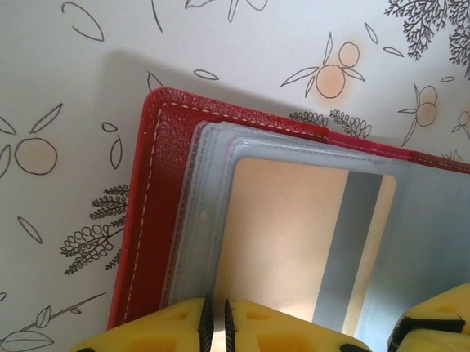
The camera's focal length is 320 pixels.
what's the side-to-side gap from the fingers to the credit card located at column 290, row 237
right 0.9 inches
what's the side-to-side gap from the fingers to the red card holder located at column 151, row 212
left 0.6 inches
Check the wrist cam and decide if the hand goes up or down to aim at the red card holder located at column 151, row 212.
up
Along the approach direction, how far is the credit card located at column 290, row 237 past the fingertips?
approximately 0.5 inches
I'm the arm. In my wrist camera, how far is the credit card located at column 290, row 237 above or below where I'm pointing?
up 0.7 inches
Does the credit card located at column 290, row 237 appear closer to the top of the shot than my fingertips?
yes
